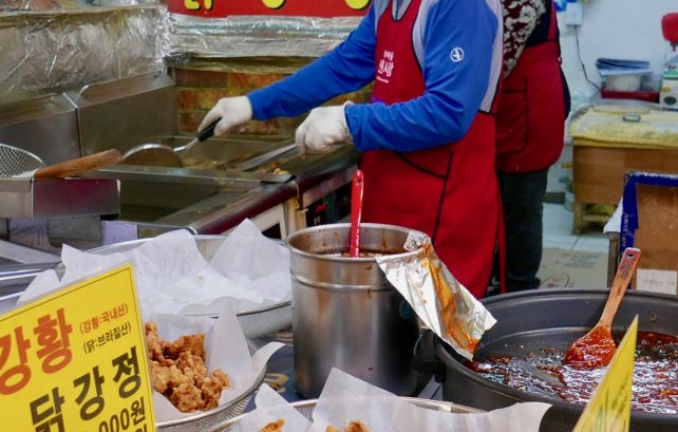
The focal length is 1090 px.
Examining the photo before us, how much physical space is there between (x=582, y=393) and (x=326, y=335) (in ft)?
1.18

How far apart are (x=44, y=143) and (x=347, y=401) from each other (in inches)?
92.0

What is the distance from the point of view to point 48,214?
2.40m

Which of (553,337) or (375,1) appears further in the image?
(375,1)

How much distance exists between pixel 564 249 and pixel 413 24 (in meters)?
3.73

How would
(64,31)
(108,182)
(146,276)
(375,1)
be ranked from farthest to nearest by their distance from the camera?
1. (64,31)
2. (375,1)
3. (108,182)
4. (146,276)

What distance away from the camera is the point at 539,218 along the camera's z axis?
4.35 m

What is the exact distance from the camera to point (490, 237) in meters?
3.01

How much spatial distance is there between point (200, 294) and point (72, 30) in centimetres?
203

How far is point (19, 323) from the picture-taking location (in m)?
1.07

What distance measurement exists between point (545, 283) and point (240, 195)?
2.75 m

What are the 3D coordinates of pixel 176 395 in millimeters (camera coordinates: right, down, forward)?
(-209, 231, 1397)

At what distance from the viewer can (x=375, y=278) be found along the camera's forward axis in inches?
58.8

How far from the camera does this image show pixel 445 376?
58.6 inches

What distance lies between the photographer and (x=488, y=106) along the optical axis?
9.13 ft

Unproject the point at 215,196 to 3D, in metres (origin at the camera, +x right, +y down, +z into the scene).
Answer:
(-0.36, -0.05, 3.14)

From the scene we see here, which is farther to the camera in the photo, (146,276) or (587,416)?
(146,276)

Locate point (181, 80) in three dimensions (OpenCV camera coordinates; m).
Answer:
(-0.63, -0.54, 4.32)

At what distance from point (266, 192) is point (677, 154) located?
347cm

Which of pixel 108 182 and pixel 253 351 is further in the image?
pixel 108 182

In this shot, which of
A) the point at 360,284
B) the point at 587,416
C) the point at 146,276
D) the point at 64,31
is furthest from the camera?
the point at 64,31

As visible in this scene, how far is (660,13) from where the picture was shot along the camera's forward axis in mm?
7004

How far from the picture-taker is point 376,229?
5.48 feet
